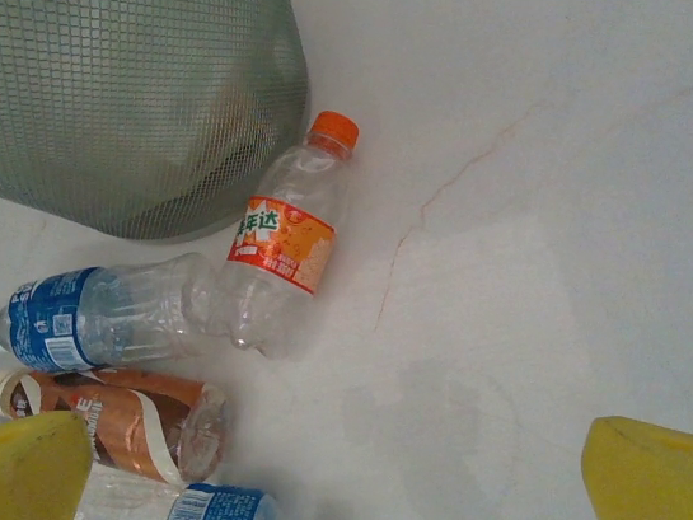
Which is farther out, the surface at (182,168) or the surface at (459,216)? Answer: surface at (459,216)
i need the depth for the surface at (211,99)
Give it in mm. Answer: 232
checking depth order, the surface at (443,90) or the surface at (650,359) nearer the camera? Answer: surface at (650,359)
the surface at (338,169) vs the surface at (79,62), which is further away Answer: surface at (338,169)
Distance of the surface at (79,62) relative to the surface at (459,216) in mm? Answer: 237
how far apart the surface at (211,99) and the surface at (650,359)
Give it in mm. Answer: 282
